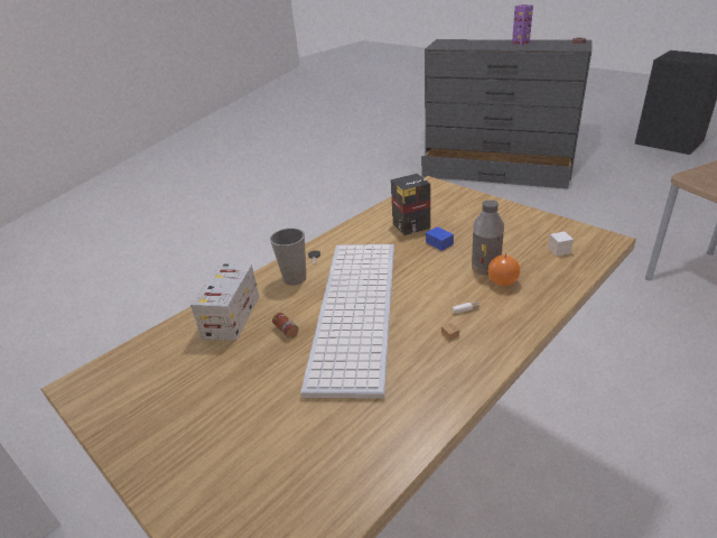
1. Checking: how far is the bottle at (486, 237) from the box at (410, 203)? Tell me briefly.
Approximately 228 mm.
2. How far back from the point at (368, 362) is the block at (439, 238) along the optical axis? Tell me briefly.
Around 284 mm deeper.
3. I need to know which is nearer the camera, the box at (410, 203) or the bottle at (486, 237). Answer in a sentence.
I'd say the bottle.
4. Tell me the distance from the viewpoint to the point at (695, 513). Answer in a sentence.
It's 1271 mm away.
